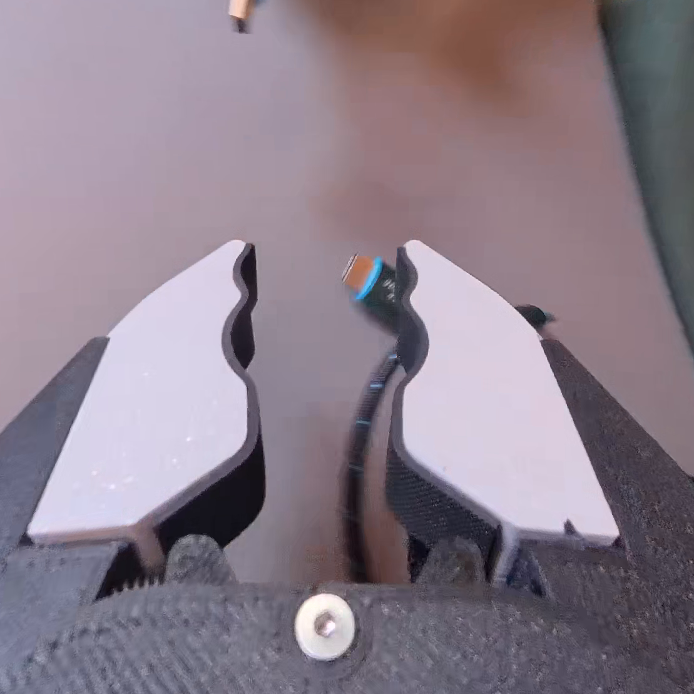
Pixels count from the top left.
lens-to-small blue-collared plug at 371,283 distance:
8 in
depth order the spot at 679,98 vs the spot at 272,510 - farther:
the spot at 679,98
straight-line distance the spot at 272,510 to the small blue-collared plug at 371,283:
4 in
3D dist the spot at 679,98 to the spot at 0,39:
14 in
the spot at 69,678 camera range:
2 in
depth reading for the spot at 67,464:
3 in
